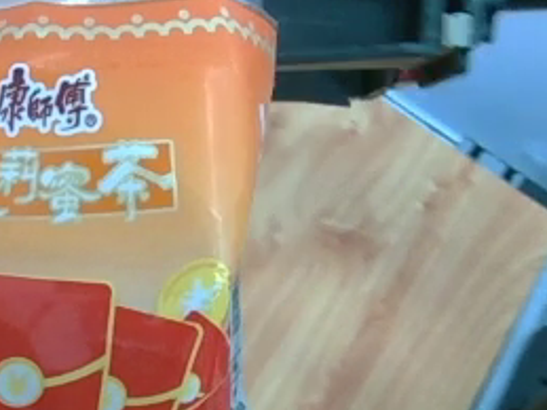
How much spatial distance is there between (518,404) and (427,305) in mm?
79

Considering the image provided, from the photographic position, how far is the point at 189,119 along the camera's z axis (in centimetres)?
8.6

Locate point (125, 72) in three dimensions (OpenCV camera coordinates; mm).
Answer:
(-14, -13, 87)

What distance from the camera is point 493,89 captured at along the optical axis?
80.1cm

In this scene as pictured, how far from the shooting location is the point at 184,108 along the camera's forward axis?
3.40 inches

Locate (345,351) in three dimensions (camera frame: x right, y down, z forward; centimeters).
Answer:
(3.9, 8.5, 54.6)

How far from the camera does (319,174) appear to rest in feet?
2.115

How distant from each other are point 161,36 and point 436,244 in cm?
57.2

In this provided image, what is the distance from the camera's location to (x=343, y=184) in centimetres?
64.9

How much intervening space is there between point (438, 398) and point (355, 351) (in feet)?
0.176

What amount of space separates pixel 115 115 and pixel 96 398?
26 millimetres

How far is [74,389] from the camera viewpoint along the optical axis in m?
0.081

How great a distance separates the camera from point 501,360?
1.961 feet

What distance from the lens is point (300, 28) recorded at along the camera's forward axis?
10.48 inches

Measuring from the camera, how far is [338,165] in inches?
26.02

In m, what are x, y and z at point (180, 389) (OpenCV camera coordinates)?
(-0.008, 0.017, 0.083)

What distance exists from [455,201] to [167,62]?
61.6cm

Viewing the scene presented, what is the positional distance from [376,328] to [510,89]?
0.303 m
